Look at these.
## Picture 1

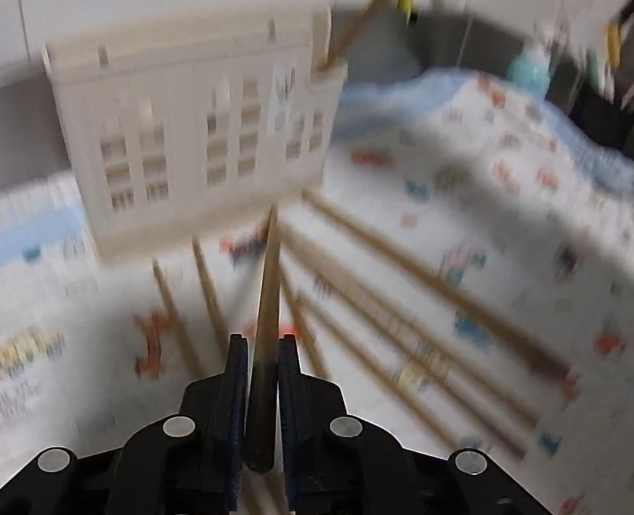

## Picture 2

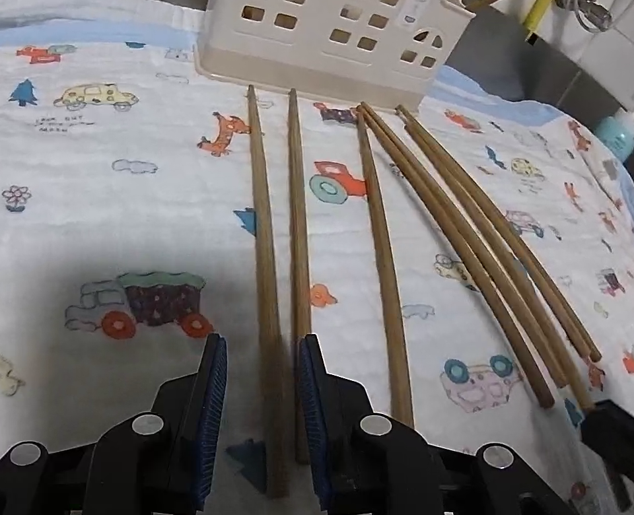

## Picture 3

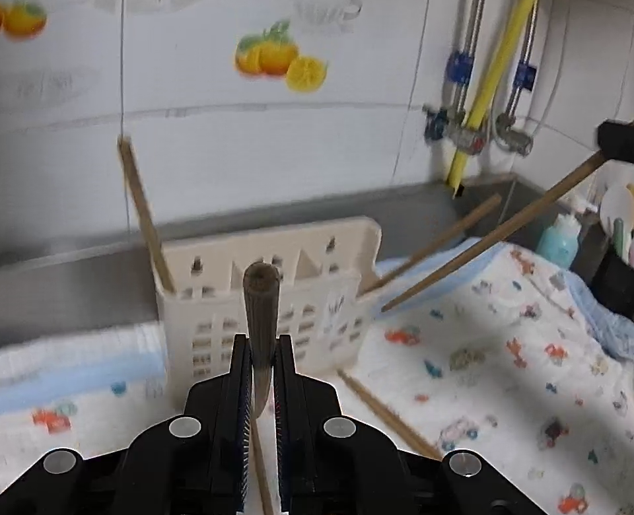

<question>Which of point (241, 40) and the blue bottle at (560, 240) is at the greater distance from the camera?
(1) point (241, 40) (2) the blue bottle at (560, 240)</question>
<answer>2</answer>
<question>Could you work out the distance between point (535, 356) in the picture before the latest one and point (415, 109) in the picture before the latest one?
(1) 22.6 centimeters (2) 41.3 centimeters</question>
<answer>1</answer>
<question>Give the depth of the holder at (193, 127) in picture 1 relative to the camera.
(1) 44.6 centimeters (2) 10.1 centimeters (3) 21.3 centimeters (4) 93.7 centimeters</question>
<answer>3</answer>
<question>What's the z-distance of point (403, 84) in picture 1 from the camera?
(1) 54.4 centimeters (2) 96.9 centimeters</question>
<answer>1</answer>
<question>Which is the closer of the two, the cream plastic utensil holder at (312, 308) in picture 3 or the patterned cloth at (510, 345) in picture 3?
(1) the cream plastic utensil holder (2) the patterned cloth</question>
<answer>1</answer>
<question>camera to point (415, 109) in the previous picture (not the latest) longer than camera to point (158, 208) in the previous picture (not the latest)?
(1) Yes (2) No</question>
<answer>1</answer>
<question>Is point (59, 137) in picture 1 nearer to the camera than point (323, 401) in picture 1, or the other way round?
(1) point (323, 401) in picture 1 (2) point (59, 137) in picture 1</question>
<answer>1</answer>
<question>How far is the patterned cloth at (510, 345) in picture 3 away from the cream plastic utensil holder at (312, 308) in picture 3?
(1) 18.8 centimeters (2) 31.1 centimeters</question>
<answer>2</answer>
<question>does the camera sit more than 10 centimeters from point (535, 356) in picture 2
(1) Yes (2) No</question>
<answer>1</answer>
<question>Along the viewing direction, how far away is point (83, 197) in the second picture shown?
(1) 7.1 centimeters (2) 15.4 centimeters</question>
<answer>2</answer>
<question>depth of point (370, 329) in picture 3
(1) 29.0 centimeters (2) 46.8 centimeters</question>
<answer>2</answer>
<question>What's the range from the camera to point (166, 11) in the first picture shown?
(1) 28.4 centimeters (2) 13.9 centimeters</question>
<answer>1</answer>
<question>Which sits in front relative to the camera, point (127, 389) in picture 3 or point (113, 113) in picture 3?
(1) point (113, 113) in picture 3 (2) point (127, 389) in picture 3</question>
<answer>1</answer>
